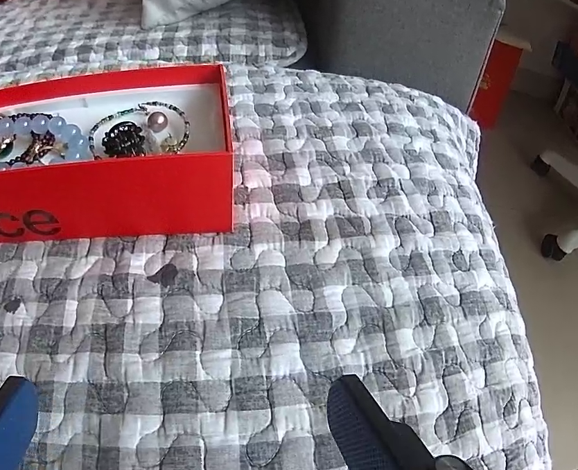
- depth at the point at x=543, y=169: 103 cm
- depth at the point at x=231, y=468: 16 cm
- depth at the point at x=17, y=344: 18 cm
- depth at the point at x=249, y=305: 21 cm
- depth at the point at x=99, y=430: 16 cm
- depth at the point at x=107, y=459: 15 cm
